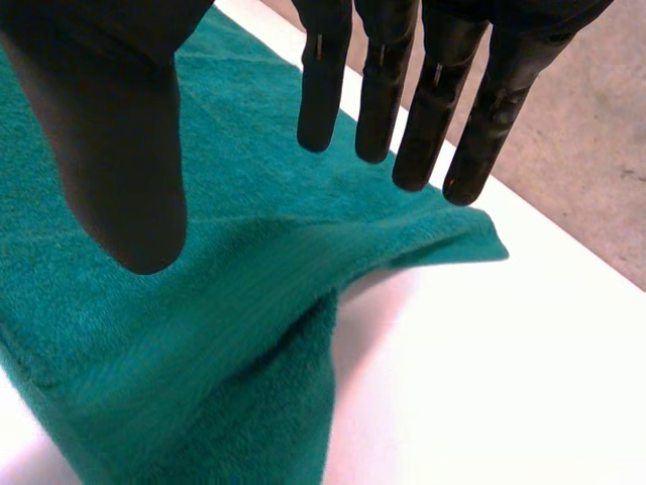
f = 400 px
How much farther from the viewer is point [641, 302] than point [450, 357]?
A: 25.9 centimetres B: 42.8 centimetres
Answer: A: 25.9 centimetres
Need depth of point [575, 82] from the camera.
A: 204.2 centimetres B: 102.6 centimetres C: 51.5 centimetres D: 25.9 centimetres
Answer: C: 51.5 centimetres
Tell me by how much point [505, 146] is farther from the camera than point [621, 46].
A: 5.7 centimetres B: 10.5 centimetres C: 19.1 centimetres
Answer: B: 10.5 centimetres
